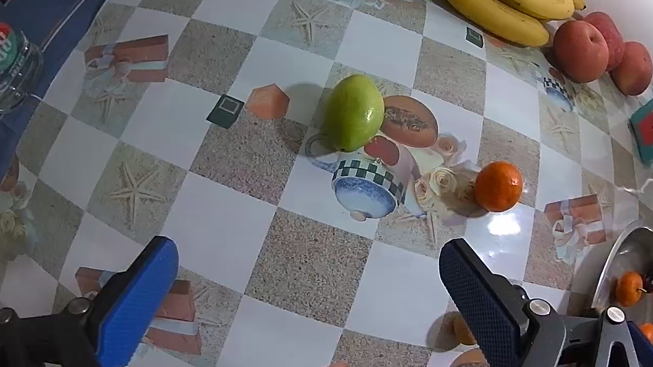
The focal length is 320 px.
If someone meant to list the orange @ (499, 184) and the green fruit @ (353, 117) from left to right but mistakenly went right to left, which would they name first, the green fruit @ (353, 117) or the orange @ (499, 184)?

the orange

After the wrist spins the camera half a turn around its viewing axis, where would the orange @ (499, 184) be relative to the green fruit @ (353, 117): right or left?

left

